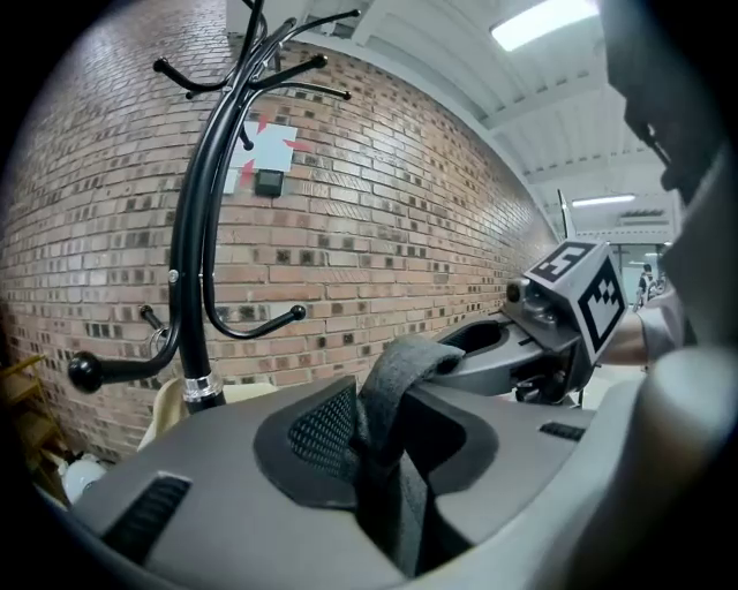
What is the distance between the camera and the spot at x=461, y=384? That's 98 mm.
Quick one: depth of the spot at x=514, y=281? 133 mm or so.
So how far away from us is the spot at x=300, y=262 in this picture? Depth: 541 mm.
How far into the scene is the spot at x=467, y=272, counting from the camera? It's about 1002 mm away.
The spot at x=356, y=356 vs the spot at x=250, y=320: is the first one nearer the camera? Nope.
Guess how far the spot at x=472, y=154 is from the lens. The camera is 1037 mm from the spot at x=472, y=154.
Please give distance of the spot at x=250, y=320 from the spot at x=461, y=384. I get 574 mm.
